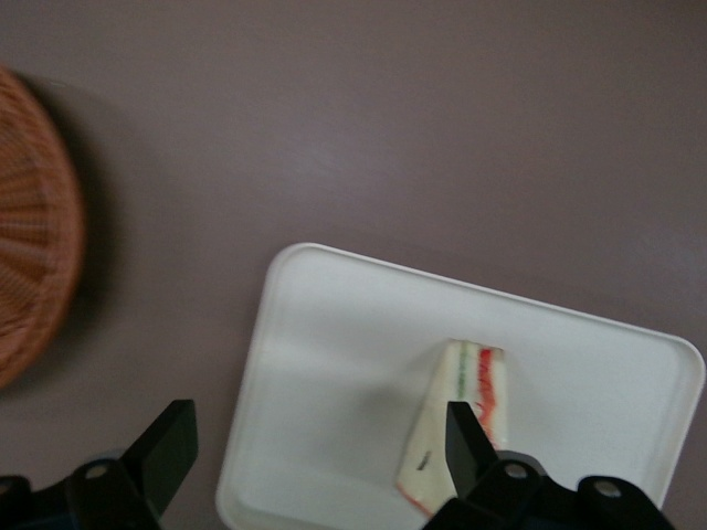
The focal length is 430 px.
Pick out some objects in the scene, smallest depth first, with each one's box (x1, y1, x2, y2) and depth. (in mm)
1. brown wicker basket: [0, 66, 84, 388]; 347 mm
2. white plastic tray: [217, 244, 705, 530]; 369 mm

